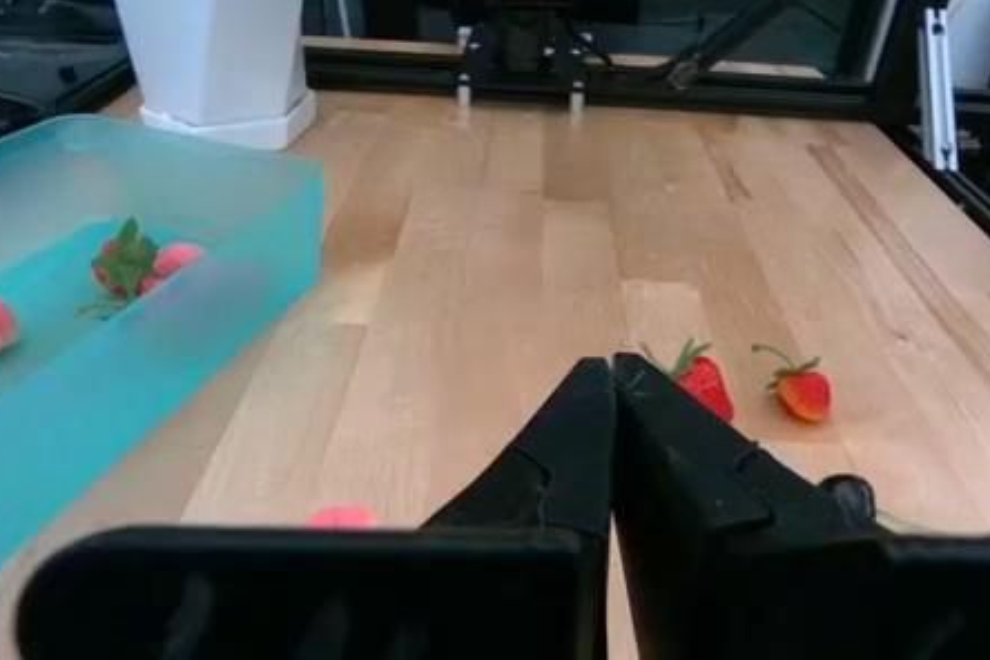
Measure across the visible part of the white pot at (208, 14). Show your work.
Real size ≈ 12.0 cm
Edge pixels: (128, 44), (299, 44)
Apparent size = 299 − 128 = 171 px
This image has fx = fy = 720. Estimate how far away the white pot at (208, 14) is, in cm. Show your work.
Distance = focal length × real size ÷ apparent size = 720 × 12.0 ÷ 171 = 50.5 cm
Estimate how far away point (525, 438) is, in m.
0.076
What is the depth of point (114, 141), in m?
0.443
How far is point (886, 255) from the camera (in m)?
0.500
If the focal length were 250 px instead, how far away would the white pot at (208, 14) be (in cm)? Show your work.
Distance = focal length × real size ÷ apparent size = 250 × 12.0 ÷ 171 = 17.5 cm
